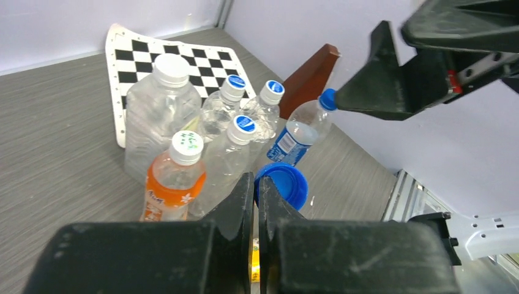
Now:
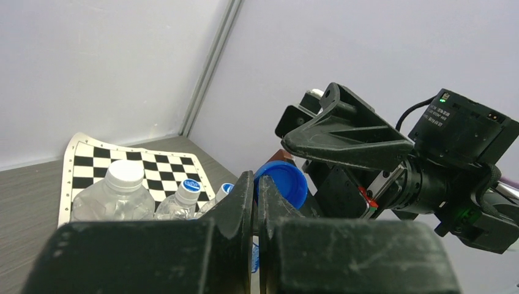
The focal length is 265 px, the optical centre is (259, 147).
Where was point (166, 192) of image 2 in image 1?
[207, 88]
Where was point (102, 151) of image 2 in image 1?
[140, 44]
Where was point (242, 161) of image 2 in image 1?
[282, 56]
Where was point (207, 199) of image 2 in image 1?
[247, 96]
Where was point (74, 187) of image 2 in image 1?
[121, 81]
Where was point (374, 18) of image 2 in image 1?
out of view
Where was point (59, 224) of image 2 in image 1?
[115, 117]
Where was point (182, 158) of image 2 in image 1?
[219, 53]
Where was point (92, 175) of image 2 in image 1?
[135, 70]
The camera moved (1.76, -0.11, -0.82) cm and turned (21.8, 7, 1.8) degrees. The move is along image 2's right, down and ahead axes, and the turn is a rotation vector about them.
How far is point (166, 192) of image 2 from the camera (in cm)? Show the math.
Same point in image 1: (207, 88)
Lens distortion: small
With the camera's turn undone = (207, 88) rotated by (-21.8, -7, -1.8) degrees = (172, 192)
Shift in x = 172 - 166 = 6 px, too small to triangulate
Depth by eye ~ 63.1 cm
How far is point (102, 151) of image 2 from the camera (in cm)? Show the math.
Same point in image 1: (140, 44)
Lens distortion: small
With the camera's turn undone = (140, 44) rotated by (-21.8, -7, -1.8) degrees = (107, 151)
Shift in x = 107 - 102 = 5 px, too small to triangulate
Depth by eye ~ 64.9 cm
